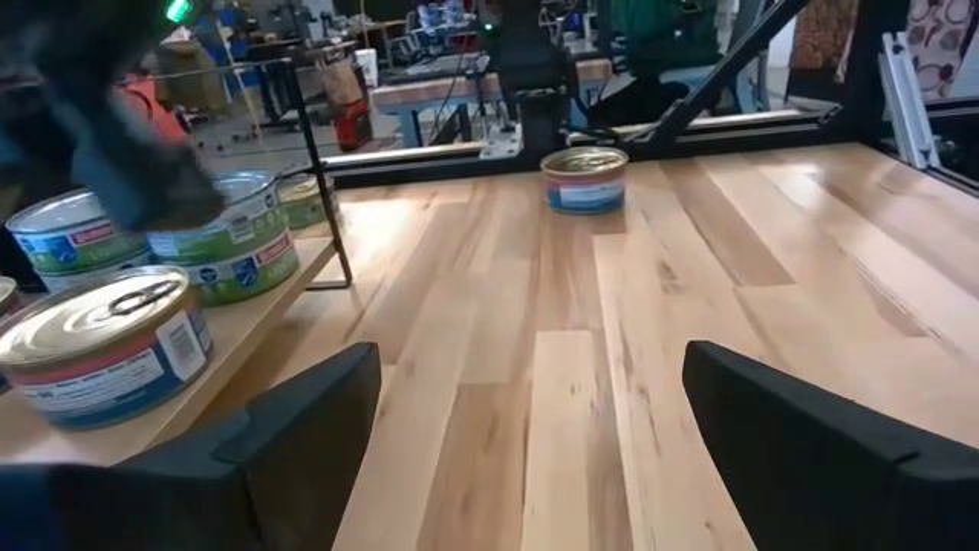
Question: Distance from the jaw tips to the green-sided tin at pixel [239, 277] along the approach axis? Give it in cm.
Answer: Roughly 19.9 centimetres.

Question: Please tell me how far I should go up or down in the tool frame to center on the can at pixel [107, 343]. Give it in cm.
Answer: Down by 4.5 centimetres.

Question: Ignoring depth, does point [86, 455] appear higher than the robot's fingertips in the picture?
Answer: No.

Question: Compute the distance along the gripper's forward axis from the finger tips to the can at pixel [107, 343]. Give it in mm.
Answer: Roughly 98 millimetres.

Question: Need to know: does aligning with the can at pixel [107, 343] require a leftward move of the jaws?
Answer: Yes.

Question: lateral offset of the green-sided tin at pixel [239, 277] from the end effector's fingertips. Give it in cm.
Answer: Left by 17.3 centimetres.

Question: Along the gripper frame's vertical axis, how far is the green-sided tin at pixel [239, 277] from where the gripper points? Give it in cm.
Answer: Down by 5.0 centimetres.

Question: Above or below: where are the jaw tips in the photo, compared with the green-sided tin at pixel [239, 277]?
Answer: Below.

